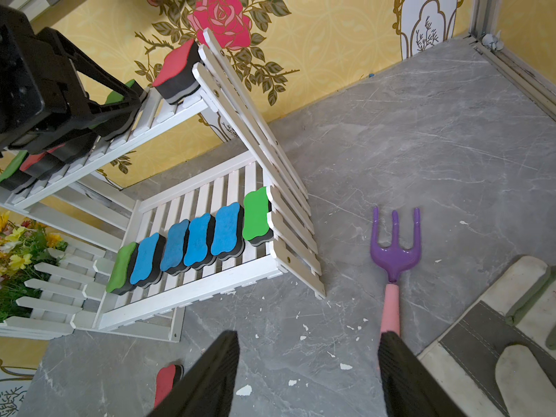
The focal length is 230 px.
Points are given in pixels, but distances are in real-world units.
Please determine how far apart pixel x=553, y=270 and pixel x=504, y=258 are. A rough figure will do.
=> about 4 cm
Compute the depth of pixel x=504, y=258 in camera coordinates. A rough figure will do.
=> about 27 cm
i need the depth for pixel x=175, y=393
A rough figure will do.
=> about 7 cm
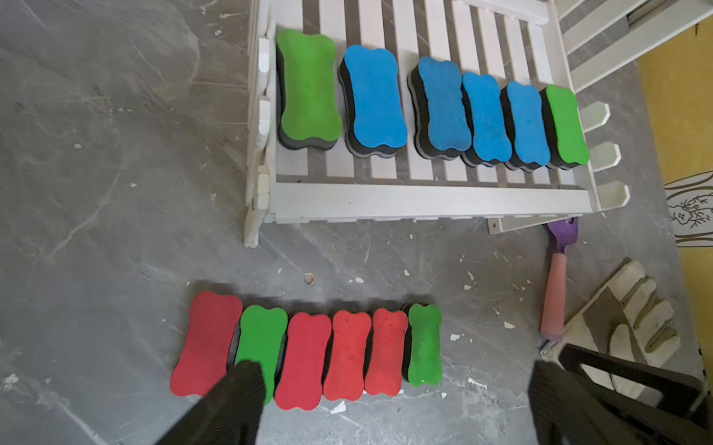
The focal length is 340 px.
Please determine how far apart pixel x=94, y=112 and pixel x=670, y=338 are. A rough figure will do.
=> about 76 cm
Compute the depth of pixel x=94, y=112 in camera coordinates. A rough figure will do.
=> about 31 cm
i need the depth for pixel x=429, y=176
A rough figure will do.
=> about 25 cm
